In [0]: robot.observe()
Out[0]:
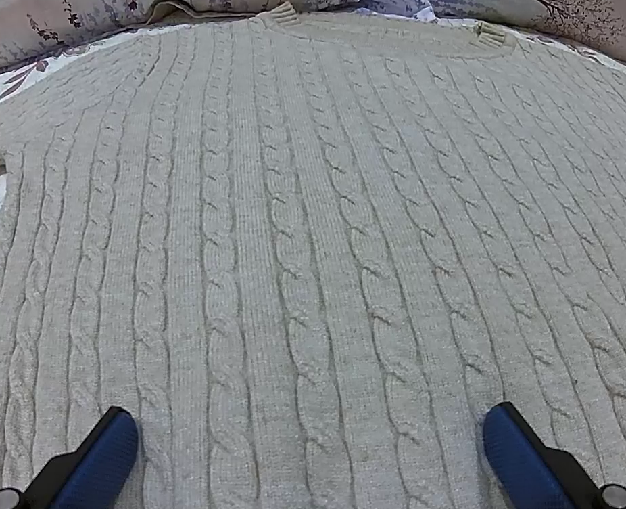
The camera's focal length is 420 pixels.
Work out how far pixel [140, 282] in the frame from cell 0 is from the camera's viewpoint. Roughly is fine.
131 millimetres.

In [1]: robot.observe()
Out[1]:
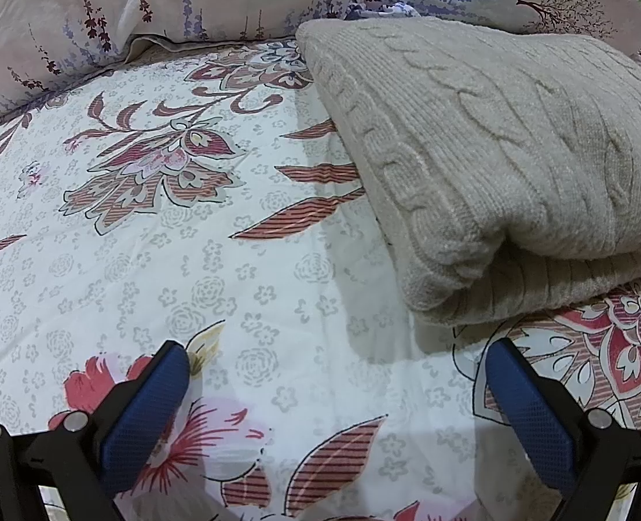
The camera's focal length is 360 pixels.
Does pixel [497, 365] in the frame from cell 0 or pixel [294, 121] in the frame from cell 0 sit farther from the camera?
Pixel [294, 121] in the frame from cell 0.

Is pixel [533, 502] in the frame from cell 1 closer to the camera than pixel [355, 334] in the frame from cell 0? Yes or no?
Yes.

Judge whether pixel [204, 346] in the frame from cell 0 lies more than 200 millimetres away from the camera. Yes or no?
No.

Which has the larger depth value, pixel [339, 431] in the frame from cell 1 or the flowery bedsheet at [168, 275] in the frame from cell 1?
The flowery bedsheet at [168, 275] in the frame from cell 1.

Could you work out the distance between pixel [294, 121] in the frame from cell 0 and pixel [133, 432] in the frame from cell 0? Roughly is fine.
160 millimetres.

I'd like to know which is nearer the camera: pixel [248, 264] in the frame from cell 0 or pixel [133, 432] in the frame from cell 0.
Pixel [133, 432] in the frame from cell 0.

